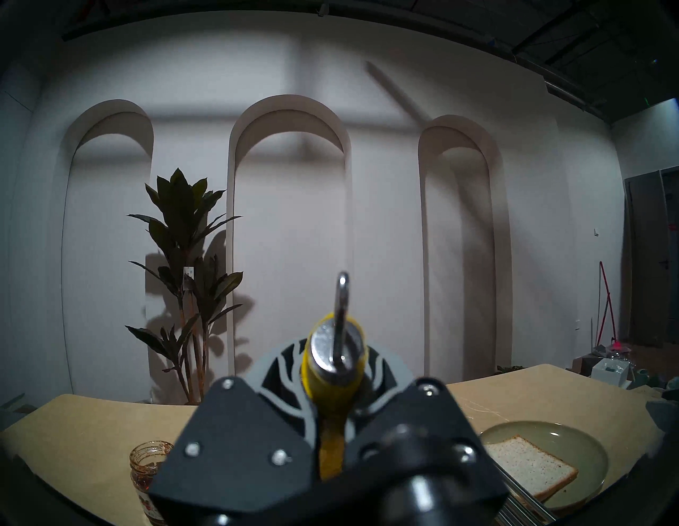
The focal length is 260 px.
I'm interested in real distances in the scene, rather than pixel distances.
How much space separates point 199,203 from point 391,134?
1.35m

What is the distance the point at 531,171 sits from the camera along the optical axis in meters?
2.00

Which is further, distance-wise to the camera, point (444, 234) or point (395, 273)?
point (444, 234)

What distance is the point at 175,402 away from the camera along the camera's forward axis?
1439 millimetres

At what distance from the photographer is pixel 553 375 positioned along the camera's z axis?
20.90 inches

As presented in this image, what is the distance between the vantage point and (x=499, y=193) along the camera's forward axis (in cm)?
201.6

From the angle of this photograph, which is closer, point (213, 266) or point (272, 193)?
point (213, 266)

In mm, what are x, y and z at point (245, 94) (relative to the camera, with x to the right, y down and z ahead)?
(-588, -1109, 1597)

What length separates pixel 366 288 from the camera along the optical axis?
1.70 meters

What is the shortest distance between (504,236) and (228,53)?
2.50 m

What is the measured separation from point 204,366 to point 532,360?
2.47 m

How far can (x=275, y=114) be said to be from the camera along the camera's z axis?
1.82 m

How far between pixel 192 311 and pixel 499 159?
2.52 metres

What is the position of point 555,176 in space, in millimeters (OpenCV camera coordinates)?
(2042, -783, 2060)

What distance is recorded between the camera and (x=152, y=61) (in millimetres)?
1484

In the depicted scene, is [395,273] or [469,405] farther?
[395,273]

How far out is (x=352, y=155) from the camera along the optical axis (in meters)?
1.72

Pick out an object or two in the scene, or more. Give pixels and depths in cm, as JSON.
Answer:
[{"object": "knife", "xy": [335, 371], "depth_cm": 7.8}]
